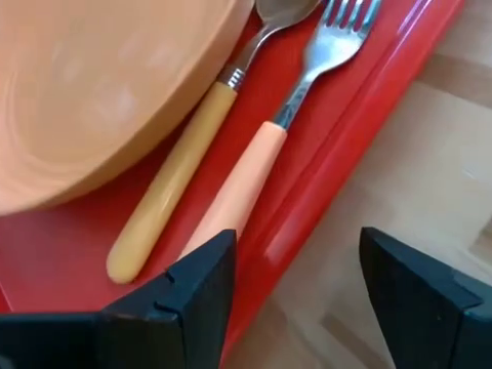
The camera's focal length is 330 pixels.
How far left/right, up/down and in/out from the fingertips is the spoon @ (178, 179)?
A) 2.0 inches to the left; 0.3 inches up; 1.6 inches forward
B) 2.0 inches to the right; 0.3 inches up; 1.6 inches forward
A)

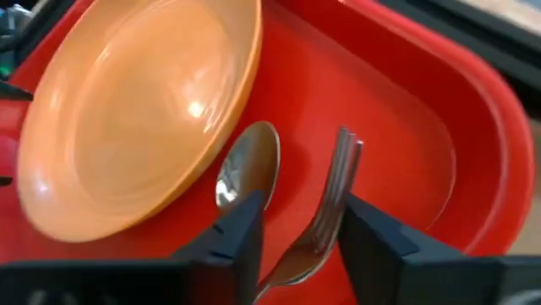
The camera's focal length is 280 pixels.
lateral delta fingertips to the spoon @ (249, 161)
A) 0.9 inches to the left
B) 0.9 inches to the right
A)

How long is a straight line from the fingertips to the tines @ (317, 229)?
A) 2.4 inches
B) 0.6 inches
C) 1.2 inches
B)

